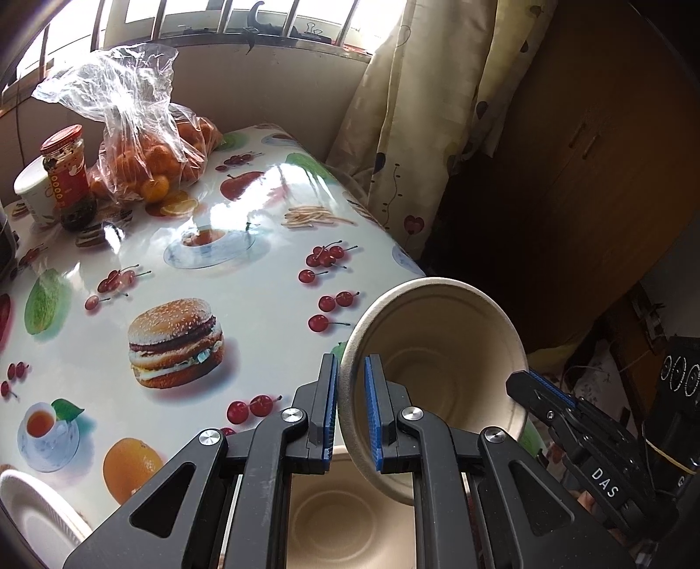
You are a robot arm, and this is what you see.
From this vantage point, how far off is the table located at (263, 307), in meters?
Roughly 0.252 m.
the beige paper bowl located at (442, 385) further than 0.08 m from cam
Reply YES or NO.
YES
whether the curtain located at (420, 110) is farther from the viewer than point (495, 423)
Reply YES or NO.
YES
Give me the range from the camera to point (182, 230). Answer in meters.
0.273 m.
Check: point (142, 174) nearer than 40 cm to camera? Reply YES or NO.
YES
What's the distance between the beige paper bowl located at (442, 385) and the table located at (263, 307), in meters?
Looks like 0.176 m.
